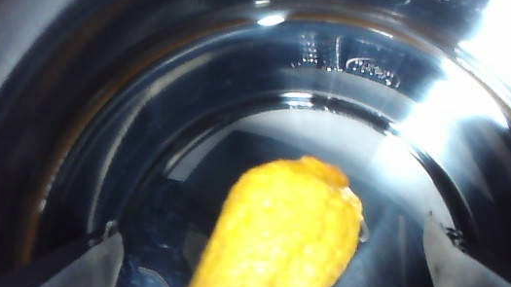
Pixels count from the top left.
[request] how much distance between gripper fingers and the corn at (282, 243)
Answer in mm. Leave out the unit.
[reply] 23
